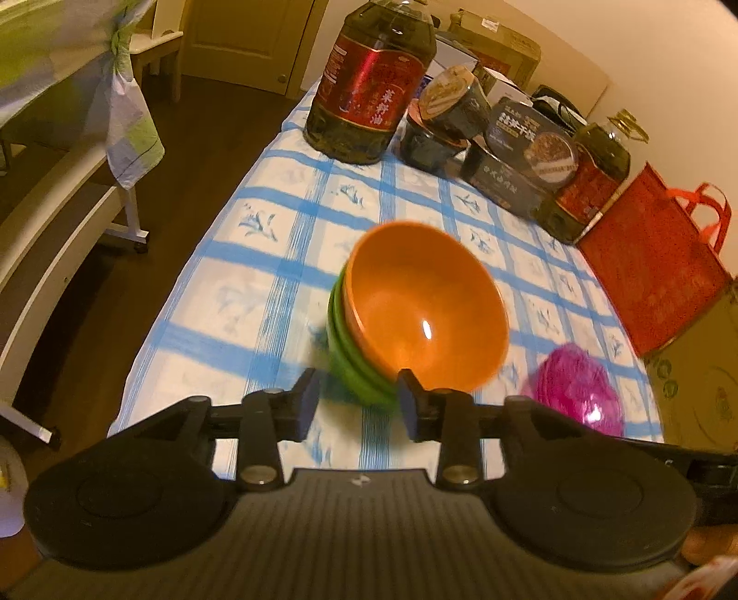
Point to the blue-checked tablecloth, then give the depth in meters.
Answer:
[277, 259], 0.374 meters

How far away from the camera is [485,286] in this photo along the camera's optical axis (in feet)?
0.969

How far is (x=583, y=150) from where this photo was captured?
0.562 metres

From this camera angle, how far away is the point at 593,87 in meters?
1.330

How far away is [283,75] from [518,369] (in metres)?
1.853

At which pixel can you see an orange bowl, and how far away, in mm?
(425, 305), 326 mm

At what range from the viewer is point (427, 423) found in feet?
0.321

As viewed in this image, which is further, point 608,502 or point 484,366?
point 484,366

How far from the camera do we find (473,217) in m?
0.587

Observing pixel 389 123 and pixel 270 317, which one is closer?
pixel 270 317

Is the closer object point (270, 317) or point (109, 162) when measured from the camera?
point (270, 317)

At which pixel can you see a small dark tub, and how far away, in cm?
(438,134), 56.4 cm

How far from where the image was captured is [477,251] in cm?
52.3

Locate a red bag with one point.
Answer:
[655, 259]

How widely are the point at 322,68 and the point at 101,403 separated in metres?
1.787

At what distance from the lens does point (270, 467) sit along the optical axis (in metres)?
0.062

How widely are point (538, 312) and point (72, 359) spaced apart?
1.015 metres

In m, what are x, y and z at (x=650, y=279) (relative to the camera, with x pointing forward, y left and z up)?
(0.529, -0.608, 0.026)

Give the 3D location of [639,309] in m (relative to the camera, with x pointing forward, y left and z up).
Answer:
(0.558, -0.598, -0.037)

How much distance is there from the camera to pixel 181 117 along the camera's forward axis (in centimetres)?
127.6

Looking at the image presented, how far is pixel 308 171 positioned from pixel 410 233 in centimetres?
27.3
